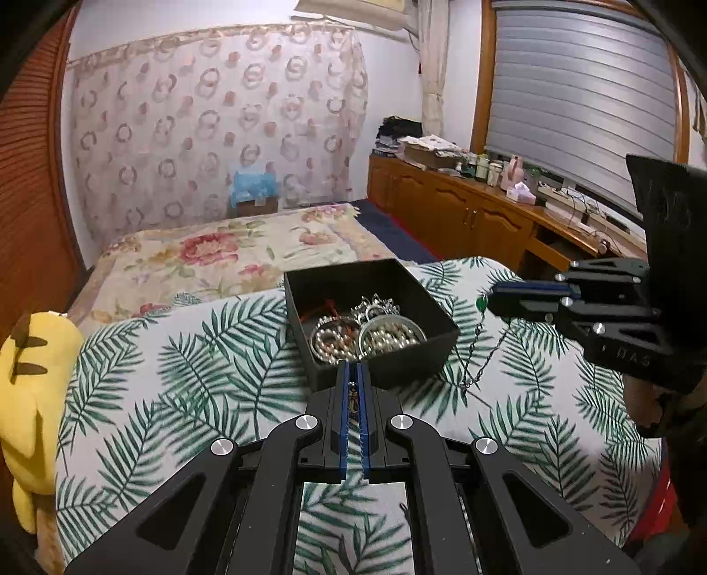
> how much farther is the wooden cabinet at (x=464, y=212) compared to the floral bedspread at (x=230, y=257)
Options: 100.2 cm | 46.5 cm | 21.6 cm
46.5 cm
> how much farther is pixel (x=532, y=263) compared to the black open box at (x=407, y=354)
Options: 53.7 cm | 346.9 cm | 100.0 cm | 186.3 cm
100.0 cm
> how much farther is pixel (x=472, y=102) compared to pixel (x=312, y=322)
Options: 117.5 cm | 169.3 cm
117.5 cm
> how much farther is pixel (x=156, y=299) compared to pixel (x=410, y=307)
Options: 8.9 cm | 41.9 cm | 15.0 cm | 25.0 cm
41.9 cm
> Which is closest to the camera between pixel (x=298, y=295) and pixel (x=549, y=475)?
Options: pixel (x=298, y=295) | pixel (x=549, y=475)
pixel (x=549, y=475)
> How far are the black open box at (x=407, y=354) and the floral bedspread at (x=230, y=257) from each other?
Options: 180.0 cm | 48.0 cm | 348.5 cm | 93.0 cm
93.0 cm
